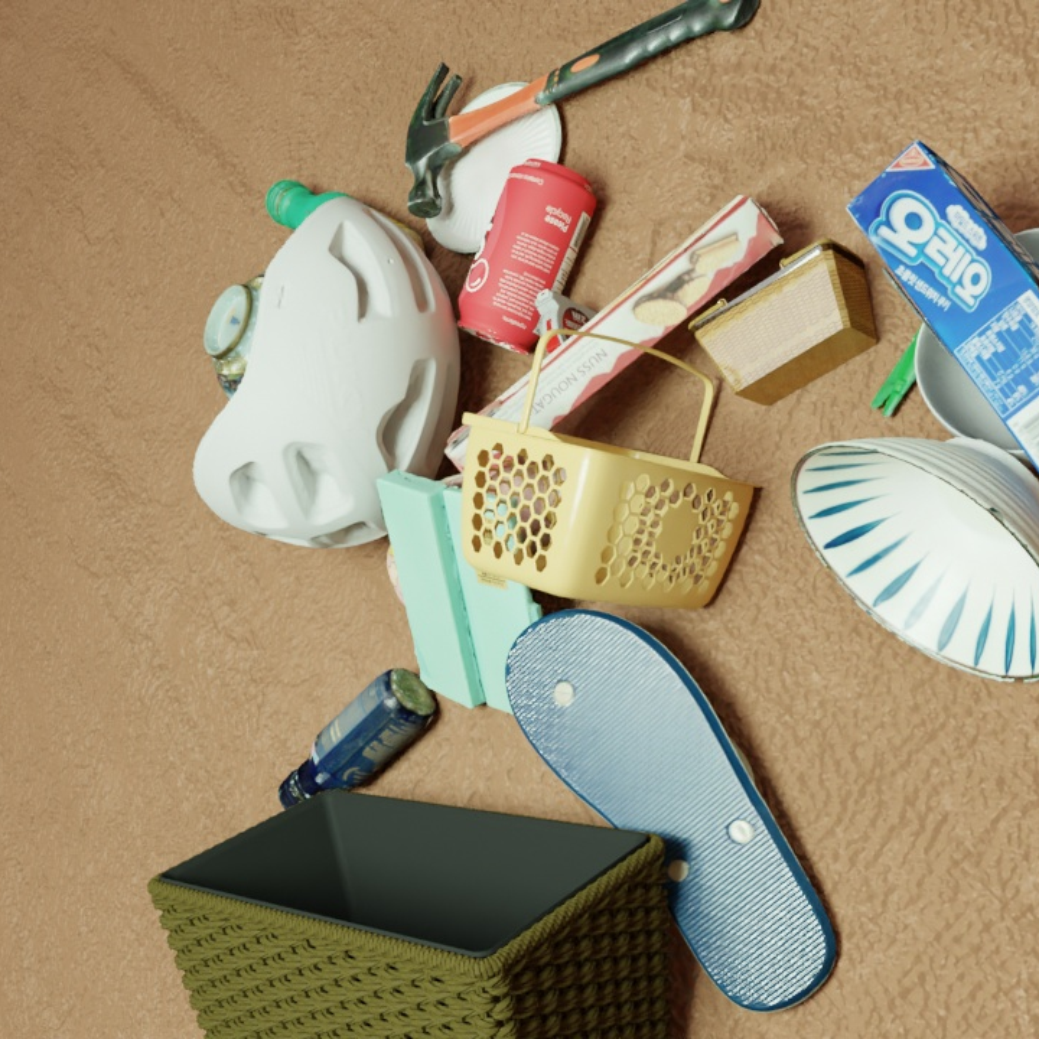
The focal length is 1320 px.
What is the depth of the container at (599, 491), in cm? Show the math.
Opposite edges: (461, 488), (755, 488)
Actual span ≈ 19.4 cm
Span in the image = 755 − 461 = 294 px
Depth = focal length × actual span / span in the image = 1320 × 19.4 / 294 = 87.1 cm
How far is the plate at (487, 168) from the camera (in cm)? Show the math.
Opposite edges: (554, 106), (435, 241)
Actual span ≈ 15.7 cm
Span in the image = √((554 − 435)² + (241 − 106)²) = 180 px
Depth = focal length × actual span / span in the image = 1320 × 15.7 / 180 = 115.1 cm
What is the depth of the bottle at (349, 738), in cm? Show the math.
Opposite edges: (284, 808), (424, 683)
Actual span ≈ 15.3 cm
Span in the image = √((424 − 284)² + (808 − 683)²) = 188 px
Depth = focal length × actual span / span in the image = 1320 × 15.3 / 188 = 107.4 cm
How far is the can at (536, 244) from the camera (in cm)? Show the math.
Opposite edges: (564, 165), (490, 343)
Actual span ≈ 15.4 cm
Span in the image = √((564 − 490)² + (343 − 165)²) = 193 px
Depth = focal length × actual span / span in the image = 1320 × 15.4 / 193 = 105.3 cm
